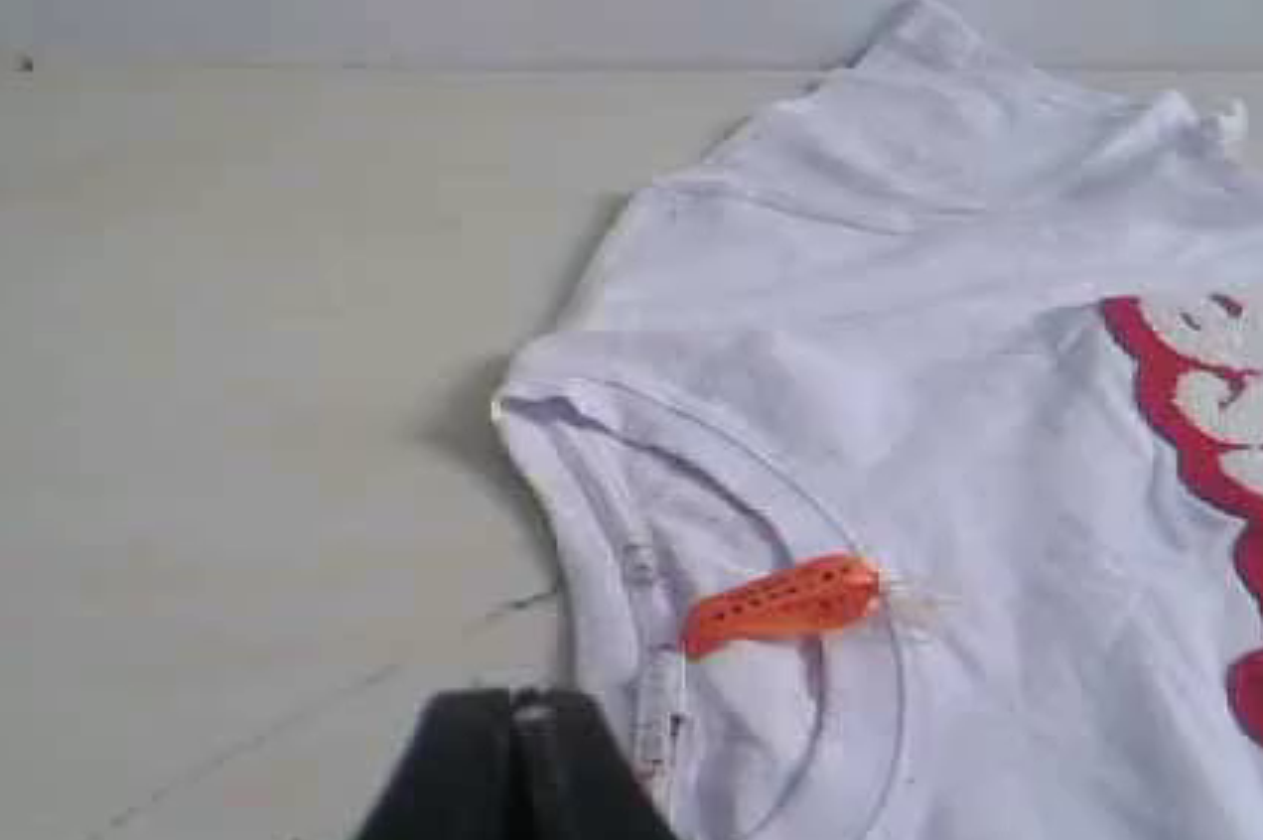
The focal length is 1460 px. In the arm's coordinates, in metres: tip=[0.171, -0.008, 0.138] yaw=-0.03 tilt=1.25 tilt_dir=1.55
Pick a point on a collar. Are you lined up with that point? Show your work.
Collar: at (850, 764)
Going straight down, the gripper lands: below the picture
Gap right in the picture: about 0.077 m
Gap up in the picture: about 0.138 m
Picture right, in the arm's axes = (cos(yaw), sin(yaw)) = (cos(-0.03), sin(-0.03)) = (1.000, -0.030)
Picture up, in the arm's axes = (-sin(yaw), cos(yaw)) = (0.030, 1.000)
Move = gap right * picture right + gap up * picture up = 0.077 * (1.000, -0.030) + 0.138 * (0.030, 1.000) = (0.081, 0.136) m
New position = tip + move = (0.171, -0.008) + (0.081, 0.136) = (0.252, 0.128) m
Length of the move = sqrt(0.081^2 + 0.136^2) = 0.158 m
Lined up (within 0.02 m)? 0.158 >= 0.02, so no
